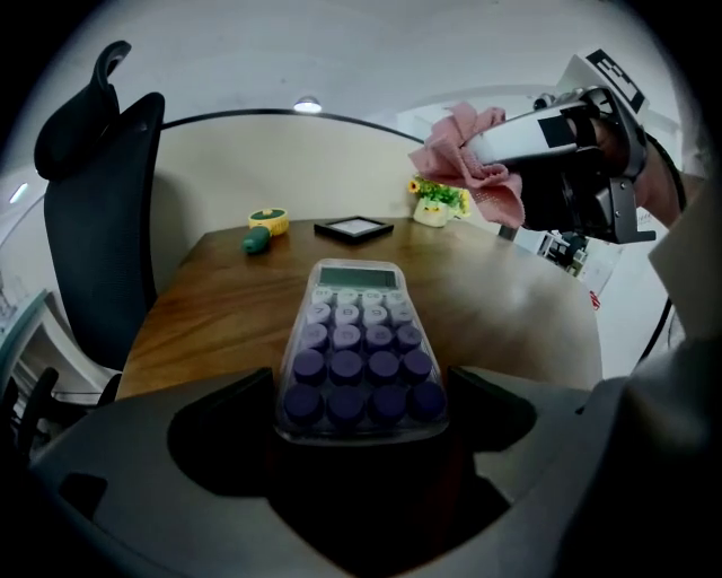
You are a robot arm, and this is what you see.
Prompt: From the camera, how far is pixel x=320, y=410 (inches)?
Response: Pixel x=320, y=410 lies at roughly 2.6 inches from the camera.

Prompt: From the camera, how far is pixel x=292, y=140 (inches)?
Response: Pixel x=292, y=140 lies at roughly 11.8 inches from the camera.

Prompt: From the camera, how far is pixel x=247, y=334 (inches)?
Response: Pixel x=247, y=334 lies at roughly 4.7 inches from the camera.

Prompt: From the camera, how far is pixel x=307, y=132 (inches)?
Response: Pixel x=307, y=132 lies at roughly 12.0 inches from the camera.

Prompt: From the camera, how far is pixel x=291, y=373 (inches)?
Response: Pixel x=291, y=373 lies at roughly 3.4 inches from the camera.

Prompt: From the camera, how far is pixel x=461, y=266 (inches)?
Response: Pixel x=461, y=266 lies at roughly 11.0 inches from the camera.

